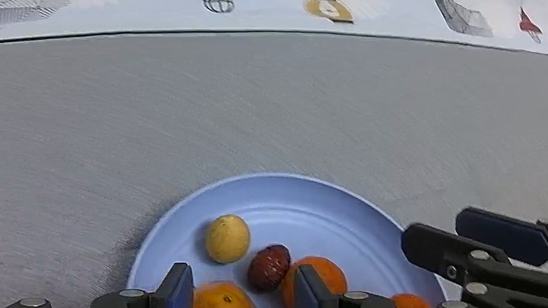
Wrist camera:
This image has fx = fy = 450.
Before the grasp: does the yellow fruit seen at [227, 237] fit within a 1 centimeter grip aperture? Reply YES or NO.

NO.

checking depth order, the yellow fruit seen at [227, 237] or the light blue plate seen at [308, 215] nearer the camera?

The yellow fruit.

